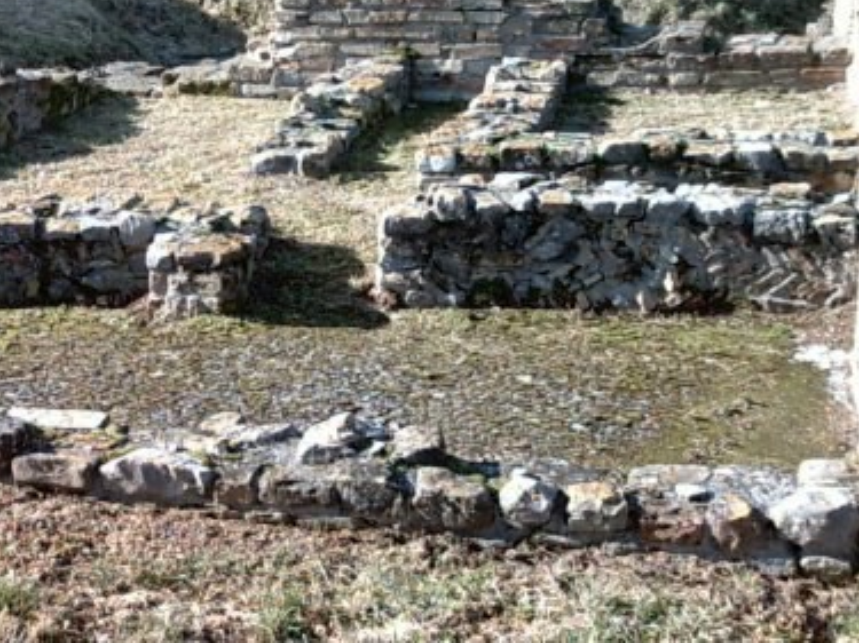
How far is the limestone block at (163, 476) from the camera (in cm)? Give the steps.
Edges: (98, 470), (214, 481)
True span: about 32.5 cm
Span in pixels = sqrt((214 - 98)^2 + (481 - 470)^2) = 117 px
Focal length: about 1510 px
Depth = focal length * true span / span in pixels = 1510 * 32.5 / 117 = 419.4 cm
